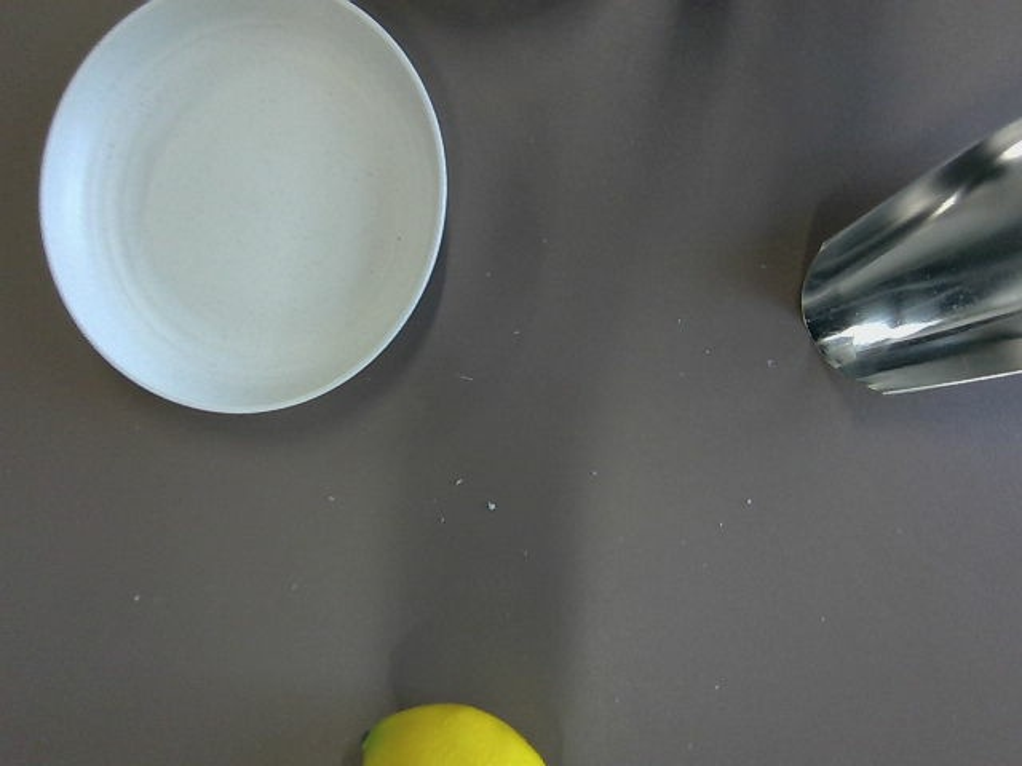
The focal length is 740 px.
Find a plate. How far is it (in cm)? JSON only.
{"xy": [241, 200], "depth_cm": 36.6}
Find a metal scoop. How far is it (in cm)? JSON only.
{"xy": [919, 288], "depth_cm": 30.7}
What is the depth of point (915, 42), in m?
0.32
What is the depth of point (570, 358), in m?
0.35
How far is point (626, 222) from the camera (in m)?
0.34
